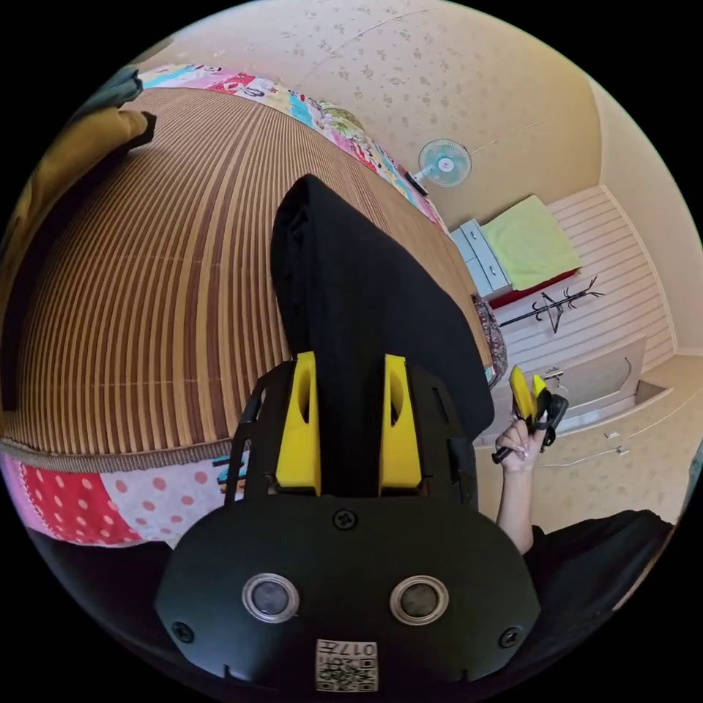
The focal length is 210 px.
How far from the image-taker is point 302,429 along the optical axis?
0.08 meters

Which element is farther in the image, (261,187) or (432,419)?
(261,187)

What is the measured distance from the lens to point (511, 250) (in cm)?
173.8

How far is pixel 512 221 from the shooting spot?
166.6cm

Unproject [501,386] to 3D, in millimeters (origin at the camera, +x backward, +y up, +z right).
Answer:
(-1970, -299, 1657)

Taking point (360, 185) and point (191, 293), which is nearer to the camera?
point (191, 293)

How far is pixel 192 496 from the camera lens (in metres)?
0.10

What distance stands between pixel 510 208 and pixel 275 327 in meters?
3.05

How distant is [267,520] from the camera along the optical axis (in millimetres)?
44

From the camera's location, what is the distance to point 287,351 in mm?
187

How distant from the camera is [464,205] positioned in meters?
1.69

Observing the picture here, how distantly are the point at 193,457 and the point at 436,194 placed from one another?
7.847ft

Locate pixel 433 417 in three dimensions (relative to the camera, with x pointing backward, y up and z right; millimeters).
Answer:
(-83, -25, 34)

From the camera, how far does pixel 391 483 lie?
2.41 inches

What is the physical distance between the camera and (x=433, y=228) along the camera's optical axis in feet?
3.03

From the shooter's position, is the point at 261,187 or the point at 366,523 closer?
the point at 366,523

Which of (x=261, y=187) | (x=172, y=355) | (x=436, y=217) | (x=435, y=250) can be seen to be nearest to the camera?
(x=172, y=355)

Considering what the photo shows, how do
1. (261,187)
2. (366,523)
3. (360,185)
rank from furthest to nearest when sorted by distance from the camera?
1. (360,185)
2. (261,187)
3. (366,523)

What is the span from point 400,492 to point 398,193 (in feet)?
3.44

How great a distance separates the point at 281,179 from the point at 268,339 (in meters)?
0.29

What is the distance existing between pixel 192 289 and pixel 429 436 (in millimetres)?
200

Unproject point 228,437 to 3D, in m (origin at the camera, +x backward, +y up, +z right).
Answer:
(-0.131, -0.058, -0.093)
